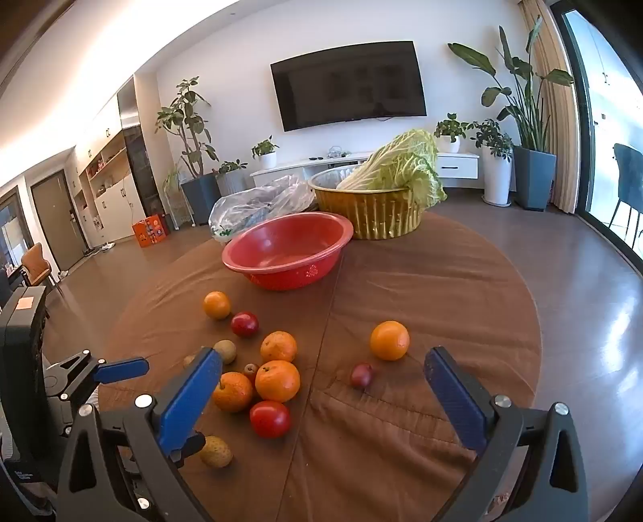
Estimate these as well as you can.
From the camera's point of view, is the small dark red fruit seen at (363,374) or the point at (316,164) farther away?
the point at (316,164)
Where along the depth axis is the point at (306,187), counting from the camera?
46.1 cm
How far is the point at (249,386) from where the picture was taken?
18.9 cm
Farther one, the point at (474,237) or the point at (218,162)?
the point at (218,162)
What's the camera's distance to the point at (353,453)?
14.4 cm
